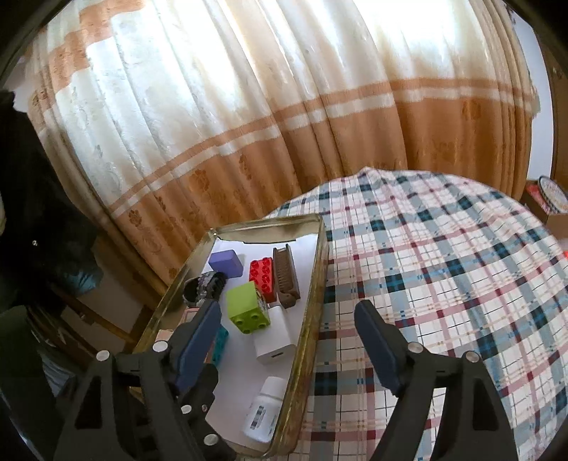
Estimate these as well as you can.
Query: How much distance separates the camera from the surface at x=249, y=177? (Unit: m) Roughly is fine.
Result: About 0.62 m from the camera.
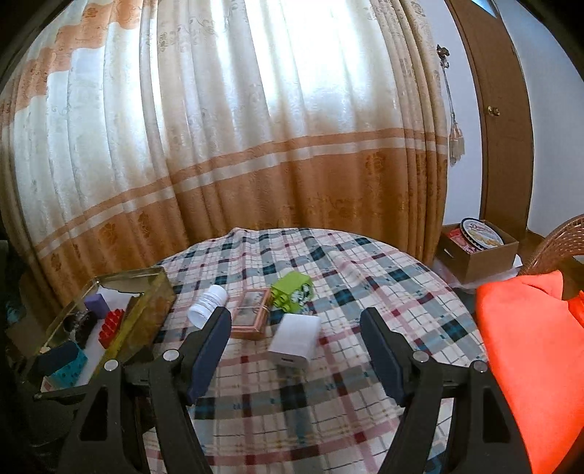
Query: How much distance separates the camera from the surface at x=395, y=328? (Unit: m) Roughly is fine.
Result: About 0.20 m from the camera.
